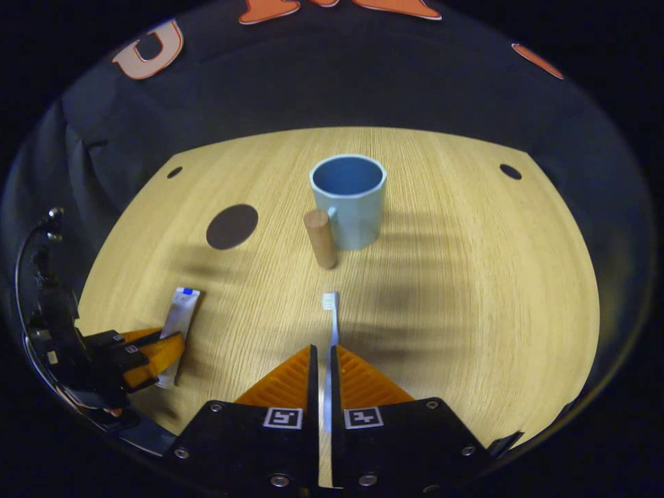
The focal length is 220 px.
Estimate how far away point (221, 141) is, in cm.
52.8
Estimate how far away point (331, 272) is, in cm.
25.9
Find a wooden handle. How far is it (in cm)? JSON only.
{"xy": [320, 238], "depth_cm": 19.6}
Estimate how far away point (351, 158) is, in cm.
23.0
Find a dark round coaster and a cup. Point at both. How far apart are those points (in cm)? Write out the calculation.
Dark round coaster: at (232, 226), depth ~ 32.6 cm
Cup: at (349, 200), depth ~ 19.7 cm
Offset in the image plane ~ 16.5 cm
Depth offset = 32.6 - 19.7 = 12.9 cm
Total distance = sqrt(offset in the image plane**2 + depth offset**2) = sqrt(16.5**2 + 12.9**2) = 20.9 cm
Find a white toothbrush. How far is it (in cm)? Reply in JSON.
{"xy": [331, 303], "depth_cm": 23.5}
